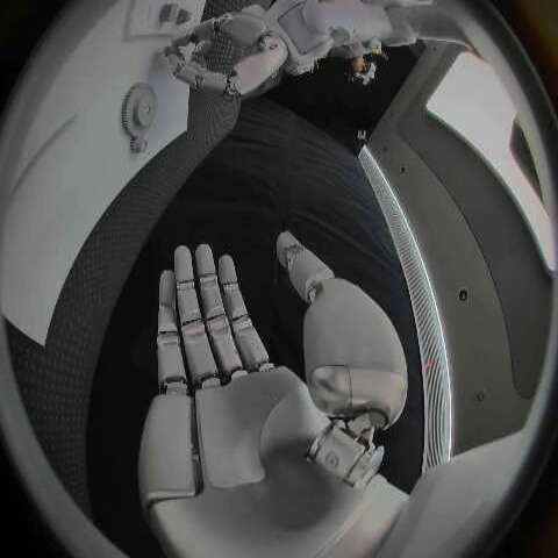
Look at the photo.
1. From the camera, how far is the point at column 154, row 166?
The camera sees the point at column 154, row 166 at a depth of 20 centimeters.
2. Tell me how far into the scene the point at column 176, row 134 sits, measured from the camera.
The depth of the point at column 176, row 134 is 22 centimeters.
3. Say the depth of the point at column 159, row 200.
Looking through the camera, the point at column 159, row 200 is about 26 centimeters away.
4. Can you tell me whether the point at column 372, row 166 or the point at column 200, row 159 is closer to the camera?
Between the point at column 372, row 166 and the point at column 200, row 159, the lens is nearest to the point at column 200, row 159.
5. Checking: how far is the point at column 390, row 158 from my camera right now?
Judging by eye, the point at column 390, row 158 is 178 centimeters from the camera.
